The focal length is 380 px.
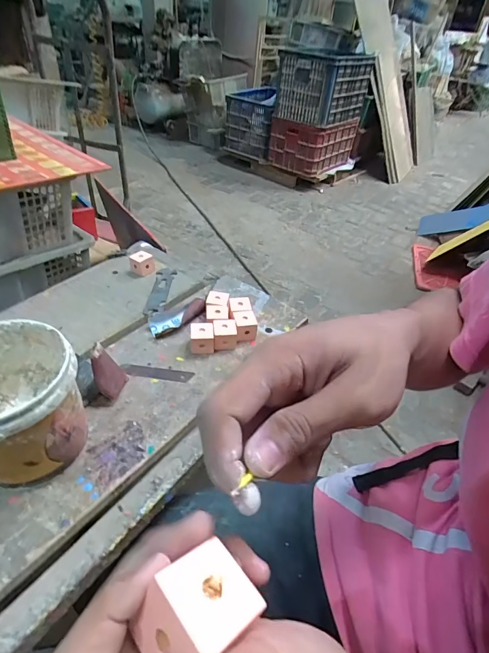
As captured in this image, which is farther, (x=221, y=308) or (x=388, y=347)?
(x=221, y=308)

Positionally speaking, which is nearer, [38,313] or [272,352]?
[272,352]

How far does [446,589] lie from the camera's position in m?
0.30

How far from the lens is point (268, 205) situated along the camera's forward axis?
268.1cm

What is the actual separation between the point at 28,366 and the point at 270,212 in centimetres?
236.1

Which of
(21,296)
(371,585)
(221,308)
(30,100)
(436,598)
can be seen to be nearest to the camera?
(436,598)

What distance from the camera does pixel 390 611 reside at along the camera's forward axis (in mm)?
320

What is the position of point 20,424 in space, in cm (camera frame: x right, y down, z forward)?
(-18.3, 8.0, 31.0)

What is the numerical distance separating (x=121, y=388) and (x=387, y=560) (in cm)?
33.9

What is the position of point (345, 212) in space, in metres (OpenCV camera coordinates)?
(0.719, -0.811, 2.709)

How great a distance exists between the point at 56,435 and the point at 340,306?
1.57 metres

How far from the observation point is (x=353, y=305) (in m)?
1.83

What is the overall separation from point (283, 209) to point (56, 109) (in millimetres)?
1595

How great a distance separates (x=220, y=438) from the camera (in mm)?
152

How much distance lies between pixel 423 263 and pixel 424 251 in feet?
0.59

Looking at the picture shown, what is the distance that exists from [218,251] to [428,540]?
1.83 metres

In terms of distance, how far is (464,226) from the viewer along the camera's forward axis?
7.712 ft

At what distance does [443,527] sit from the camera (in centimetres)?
32.8

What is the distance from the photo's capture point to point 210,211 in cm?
245.9

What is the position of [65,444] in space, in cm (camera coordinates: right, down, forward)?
(-17.6, 11.6, 37.3)

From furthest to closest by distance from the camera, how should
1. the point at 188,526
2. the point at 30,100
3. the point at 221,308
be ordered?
the point at 30,100, the point at 221,308, the point at 188,526

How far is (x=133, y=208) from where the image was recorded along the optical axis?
2270mm

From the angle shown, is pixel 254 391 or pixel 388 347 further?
pixel 388 347
